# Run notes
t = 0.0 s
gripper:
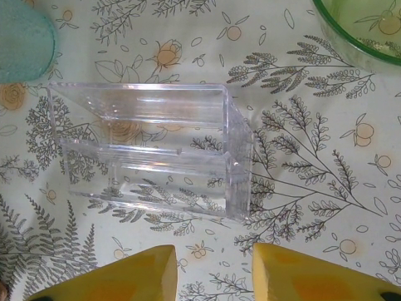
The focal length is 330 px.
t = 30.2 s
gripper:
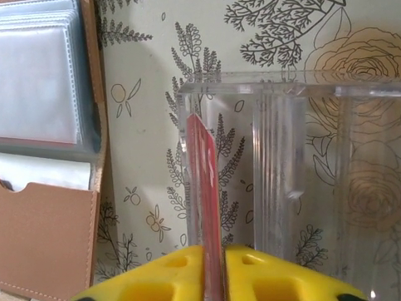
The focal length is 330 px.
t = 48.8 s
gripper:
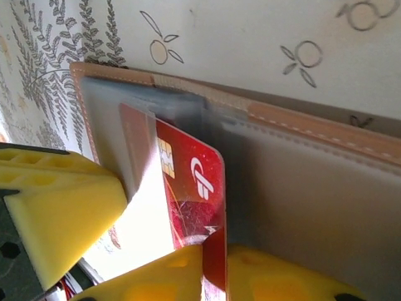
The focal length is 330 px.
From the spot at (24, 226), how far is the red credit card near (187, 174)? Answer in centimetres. 5.8
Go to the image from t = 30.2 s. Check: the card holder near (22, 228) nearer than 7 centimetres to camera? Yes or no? No
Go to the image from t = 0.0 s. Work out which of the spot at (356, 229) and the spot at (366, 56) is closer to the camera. spot at (366, 56)
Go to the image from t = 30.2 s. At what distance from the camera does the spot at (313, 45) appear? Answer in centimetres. 11.5
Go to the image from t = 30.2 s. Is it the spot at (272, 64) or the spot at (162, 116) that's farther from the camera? spot at (162, 116)
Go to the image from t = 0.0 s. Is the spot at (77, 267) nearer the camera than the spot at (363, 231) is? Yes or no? No
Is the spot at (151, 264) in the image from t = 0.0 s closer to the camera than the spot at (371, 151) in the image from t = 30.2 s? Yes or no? Yes
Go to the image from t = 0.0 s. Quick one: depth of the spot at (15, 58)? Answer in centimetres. 21.1
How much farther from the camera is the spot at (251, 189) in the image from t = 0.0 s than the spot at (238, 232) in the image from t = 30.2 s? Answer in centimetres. 6.5
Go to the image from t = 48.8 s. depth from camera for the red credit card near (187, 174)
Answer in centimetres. 9.0
